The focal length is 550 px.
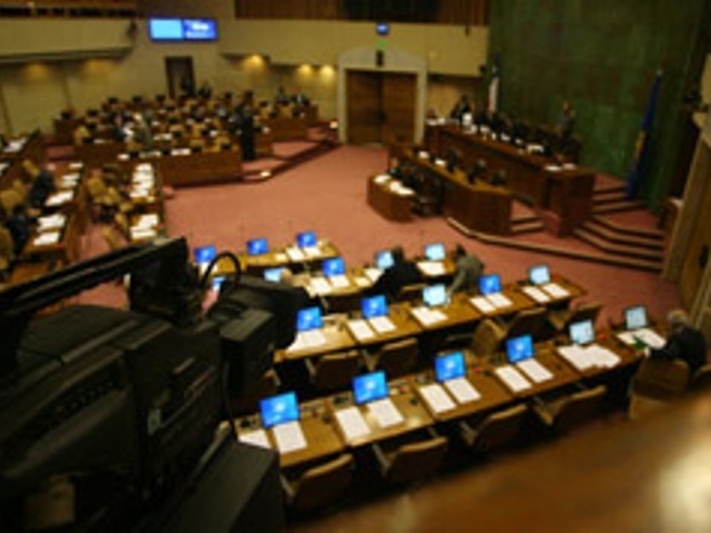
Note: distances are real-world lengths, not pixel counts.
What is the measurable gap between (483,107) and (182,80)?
12.5 m

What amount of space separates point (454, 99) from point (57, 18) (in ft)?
42.7

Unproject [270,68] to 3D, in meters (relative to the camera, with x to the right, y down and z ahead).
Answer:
(-3.62, -8.45, 23.45)

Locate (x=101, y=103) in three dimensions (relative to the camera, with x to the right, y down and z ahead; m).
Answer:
(-9.45, -6.06, 20.42)

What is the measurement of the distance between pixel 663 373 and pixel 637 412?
612 cm

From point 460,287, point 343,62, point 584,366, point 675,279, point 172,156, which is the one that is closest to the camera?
point 584,366

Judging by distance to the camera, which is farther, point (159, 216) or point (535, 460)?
point (159, 216)

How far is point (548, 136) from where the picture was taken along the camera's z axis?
1381cm

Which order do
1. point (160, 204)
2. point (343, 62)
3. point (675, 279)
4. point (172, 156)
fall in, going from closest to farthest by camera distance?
point (675, 279)
point (160, 204)
point (172, 156)
point (343, 62)

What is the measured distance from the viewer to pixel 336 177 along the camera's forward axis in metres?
16.1

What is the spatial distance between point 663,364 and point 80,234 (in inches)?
414

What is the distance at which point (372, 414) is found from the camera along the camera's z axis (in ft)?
17.1

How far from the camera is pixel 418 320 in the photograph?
6.97 metres

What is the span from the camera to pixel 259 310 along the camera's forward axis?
1.68 metres

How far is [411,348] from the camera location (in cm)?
625

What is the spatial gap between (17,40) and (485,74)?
1388cm

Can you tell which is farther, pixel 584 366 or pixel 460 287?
pixel 460 287

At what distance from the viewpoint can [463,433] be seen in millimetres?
5336

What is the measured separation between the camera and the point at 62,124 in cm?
1816

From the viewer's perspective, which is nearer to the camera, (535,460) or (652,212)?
(535,460)

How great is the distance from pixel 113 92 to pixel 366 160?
10358mm

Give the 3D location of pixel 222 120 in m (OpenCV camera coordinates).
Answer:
(-4.53, -4.97, 18.70)

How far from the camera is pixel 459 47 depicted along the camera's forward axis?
1784cm
